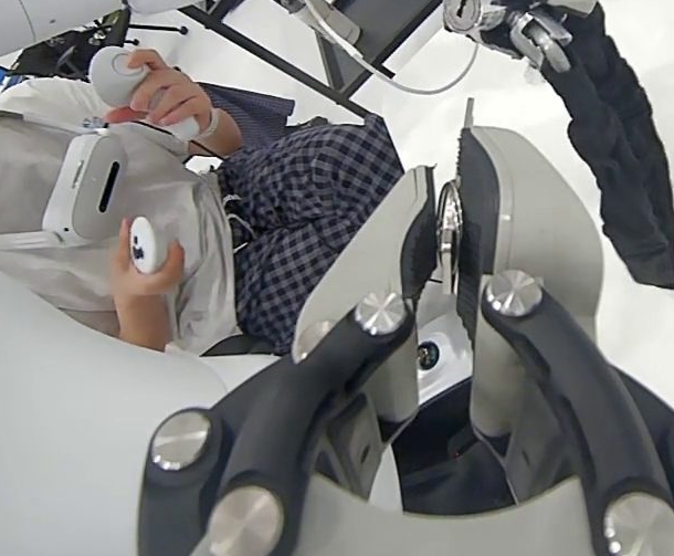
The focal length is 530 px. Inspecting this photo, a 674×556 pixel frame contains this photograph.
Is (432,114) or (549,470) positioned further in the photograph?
(432,114)

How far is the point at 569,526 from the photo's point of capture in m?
0.064

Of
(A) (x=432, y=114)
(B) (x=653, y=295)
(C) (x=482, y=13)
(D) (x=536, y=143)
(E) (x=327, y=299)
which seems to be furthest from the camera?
(A) (x=432, y=114)

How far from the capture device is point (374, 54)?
1.203m

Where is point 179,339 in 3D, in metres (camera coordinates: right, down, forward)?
(-0.251, 0.093, 0.958)

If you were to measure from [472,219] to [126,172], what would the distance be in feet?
2.894

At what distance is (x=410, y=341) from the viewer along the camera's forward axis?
0.087m

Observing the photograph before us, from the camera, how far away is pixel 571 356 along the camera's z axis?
0.075 m

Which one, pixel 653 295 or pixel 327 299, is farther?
pixel 653 295

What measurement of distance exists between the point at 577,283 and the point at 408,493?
0.900 m

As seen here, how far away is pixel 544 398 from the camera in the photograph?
78mm

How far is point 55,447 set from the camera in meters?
0.369

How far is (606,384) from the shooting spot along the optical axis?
0.234 feet

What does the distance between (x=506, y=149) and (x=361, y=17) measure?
1360 millimetres

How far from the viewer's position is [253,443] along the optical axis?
76 mm

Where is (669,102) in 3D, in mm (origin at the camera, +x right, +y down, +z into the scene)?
(297, -155, 413)

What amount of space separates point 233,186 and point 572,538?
97.5 centimetres
